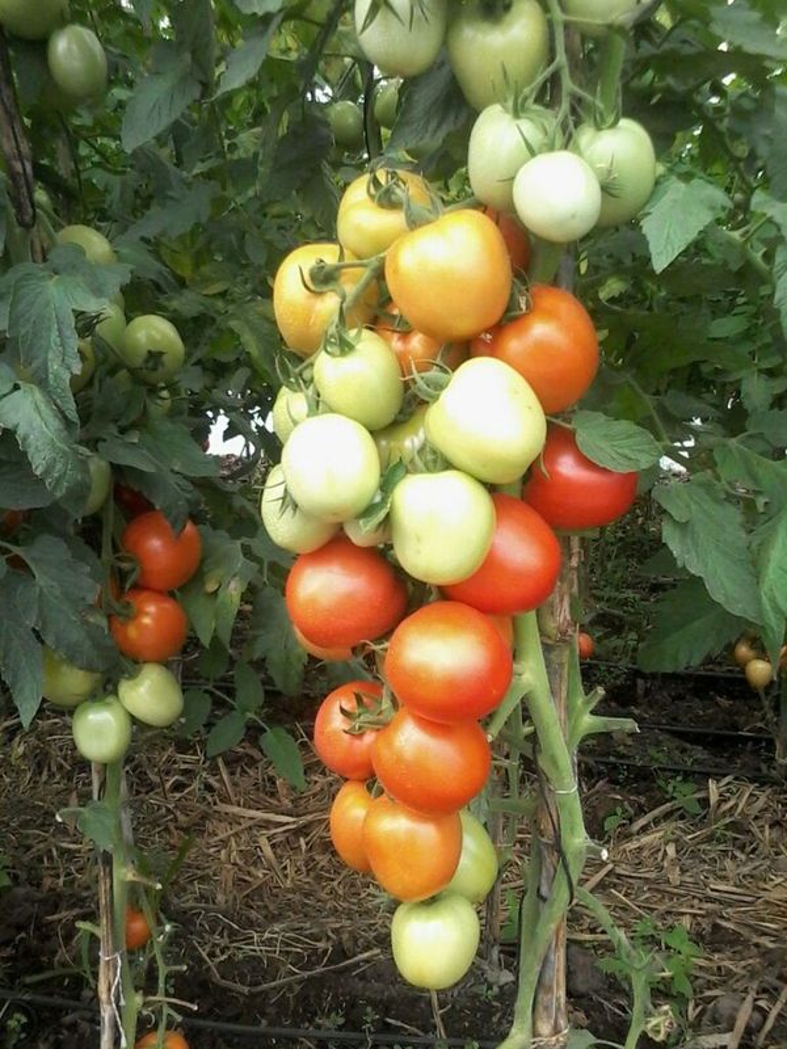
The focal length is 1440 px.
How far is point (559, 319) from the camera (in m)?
0.77
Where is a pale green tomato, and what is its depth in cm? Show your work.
Location: (488, 421)
Endpoints: (462, 365), (514, 480)
Size in the image = √((514 − 462)² + (480 − 365)²) = 126 px
Physical size ≈ 6.4 cm
Distance = focal length × physical size / size in the image = 1440 × 6.4 / 126 = 73.1 cm
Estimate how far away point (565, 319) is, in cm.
77.3
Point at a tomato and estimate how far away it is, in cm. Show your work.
Location: (447, 662)
Endpoints: (390, 640), (508, 686)
Size in the image = √((508 − 390)² + (686 − 640)²) = 127 px
Physical size ≈ 6.6 cm
Distance = focal length × physical size / size in the image = 1440 × 6.6 / 127 = 74.8 cm
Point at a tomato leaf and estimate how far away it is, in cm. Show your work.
Location: (615, 442)
Endpoints: (573, 425), (659, 459)
Size in the image = √((659 − 573)² + (459 − 425)²) = 92 px
Physical size ≈ 5.0 cm
Distance = focal length × physical size / size in the image = 1440 × 5.0 / 92 = 78.3 cm
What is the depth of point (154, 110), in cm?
95.9
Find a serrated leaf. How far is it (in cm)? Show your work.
Location: (680, 217)
Endpoints: (651, 260), (711, 182)
Size in the image = √((711 − 651)² + (260 − 182)²) = 98 px
Physical size ≈ 5.3 cm
Distance = focal length × physical size / size in the image = 1440 × 5.3 / 98 = 77.9 cm
